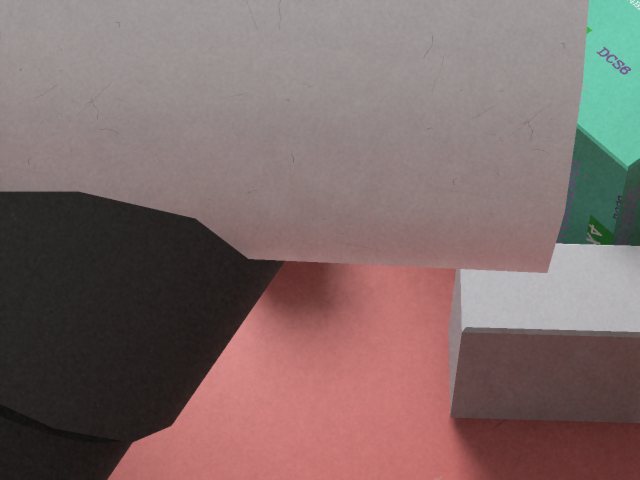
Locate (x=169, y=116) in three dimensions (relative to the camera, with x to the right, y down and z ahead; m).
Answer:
(-0.021, -0.017, 0.292)

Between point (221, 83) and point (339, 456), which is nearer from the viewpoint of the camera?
point (221, 83)

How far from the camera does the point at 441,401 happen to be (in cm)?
66.1

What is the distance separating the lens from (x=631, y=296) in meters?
0.62

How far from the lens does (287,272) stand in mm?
689

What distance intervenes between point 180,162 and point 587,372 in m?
0.35

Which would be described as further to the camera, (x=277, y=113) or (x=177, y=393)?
(x=177, y=393)

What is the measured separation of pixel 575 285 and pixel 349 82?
34.9 centimetres

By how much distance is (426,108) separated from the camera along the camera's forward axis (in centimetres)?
28.9

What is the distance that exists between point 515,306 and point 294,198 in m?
0.33

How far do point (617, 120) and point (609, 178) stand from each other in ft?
0.06

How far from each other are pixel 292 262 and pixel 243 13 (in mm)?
409

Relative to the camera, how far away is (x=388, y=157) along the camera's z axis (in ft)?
0.97

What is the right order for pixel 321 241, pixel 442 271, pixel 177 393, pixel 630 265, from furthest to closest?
pixel 442 271
pixel 630 265
pixel 177 393
pixel 321 241

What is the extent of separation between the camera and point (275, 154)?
11.63 inches

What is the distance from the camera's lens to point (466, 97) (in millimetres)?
288

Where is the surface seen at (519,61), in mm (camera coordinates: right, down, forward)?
(27, -24, 285)

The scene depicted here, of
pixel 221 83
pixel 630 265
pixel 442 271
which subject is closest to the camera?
pixel 221 83

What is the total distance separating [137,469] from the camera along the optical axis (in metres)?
0.65

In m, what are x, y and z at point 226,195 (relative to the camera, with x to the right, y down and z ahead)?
(-0.013, -0.006, 0.301)

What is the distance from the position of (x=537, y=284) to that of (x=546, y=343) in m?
0.02

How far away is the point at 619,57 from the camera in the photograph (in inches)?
25.78
